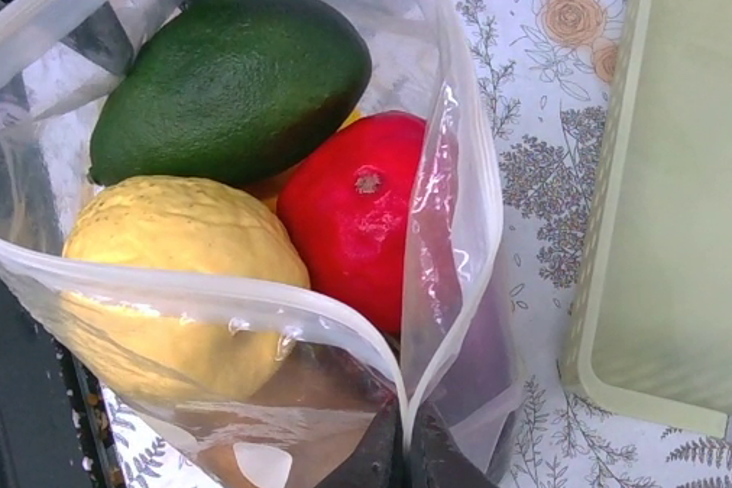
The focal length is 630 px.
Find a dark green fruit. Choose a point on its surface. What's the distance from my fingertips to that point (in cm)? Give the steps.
Where the fingertips would meet: pixel (409, 411), depth ≈ 14.9 cm
Dark green fruit: pixel (242, 87), depth ≈ 18.6 cm
Ahead = object depth − fingertip depth = 18.6 − 14.9 = 3.7 cm
Right of the fingertips ≈ -5.0 cm
Down from the fingertips ≈ -9.2 cm
Total distance = √(ahead² + right² + down²) = √(3.7² + (-5.0)² + (-9.2)²) = 11.1 cm
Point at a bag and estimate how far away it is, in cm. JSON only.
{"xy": [33, 167], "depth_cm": 19.3}
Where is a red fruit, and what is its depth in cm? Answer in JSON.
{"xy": [345, 197], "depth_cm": 18.7}
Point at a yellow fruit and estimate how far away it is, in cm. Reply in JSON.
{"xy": [161, 222], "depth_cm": 16.6}
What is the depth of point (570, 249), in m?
0.358
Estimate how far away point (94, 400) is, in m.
0.354
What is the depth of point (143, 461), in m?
0.344
